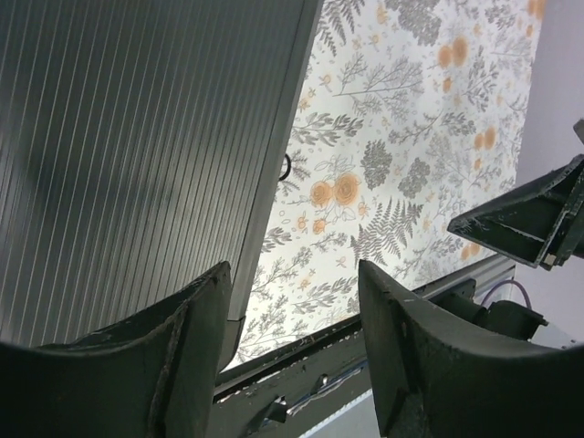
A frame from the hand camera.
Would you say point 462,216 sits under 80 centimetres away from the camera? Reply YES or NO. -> YES
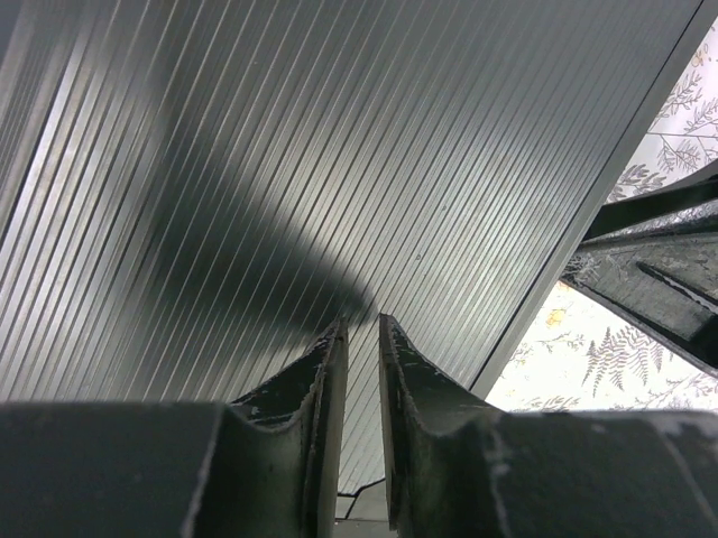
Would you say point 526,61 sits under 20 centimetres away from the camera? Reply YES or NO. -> YES
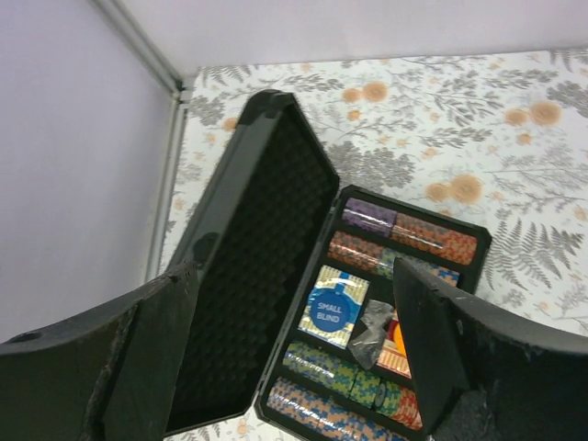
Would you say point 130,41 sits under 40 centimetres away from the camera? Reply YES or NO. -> NO
